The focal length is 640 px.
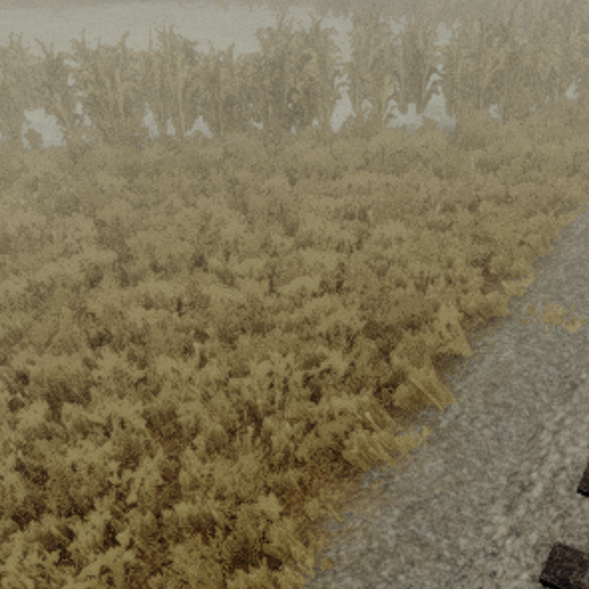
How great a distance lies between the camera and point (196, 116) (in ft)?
52.3

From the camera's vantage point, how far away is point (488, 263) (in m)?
9.48

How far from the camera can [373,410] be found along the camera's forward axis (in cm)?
668

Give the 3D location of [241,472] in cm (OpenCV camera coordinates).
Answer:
(-50, 174, 600)

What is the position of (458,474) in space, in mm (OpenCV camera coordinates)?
(1511, 1658, 5565)

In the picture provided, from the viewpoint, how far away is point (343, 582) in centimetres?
469

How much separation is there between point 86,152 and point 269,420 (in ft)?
30.9

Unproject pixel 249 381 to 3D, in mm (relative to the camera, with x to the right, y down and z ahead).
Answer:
(-470, 965, 6857)

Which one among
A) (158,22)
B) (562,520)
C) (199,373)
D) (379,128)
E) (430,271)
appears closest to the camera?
(562,520)

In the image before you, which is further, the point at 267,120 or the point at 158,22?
the point at 158,22

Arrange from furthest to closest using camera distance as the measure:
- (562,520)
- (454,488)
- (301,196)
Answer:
(301,196), (454,488), (562,520)

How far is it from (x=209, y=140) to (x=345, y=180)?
399cm

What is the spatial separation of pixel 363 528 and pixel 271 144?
1020 cm

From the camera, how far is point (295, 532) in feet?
17.9

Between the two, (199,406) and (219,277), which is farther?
(219,277)

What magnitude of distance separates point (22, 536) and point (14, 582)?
58 centimetres

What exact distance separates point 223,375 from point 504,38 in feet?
42.4

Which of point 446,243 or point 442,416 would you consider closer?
point 442,416

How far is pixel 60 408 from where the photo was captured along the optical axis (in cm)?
750

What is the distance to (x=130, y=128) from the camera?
46.0ft

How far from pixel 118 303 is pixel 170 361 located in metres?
1.55

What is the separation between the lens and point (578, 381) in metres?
6.48

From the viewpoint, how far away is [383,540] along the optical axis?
5.00 metres
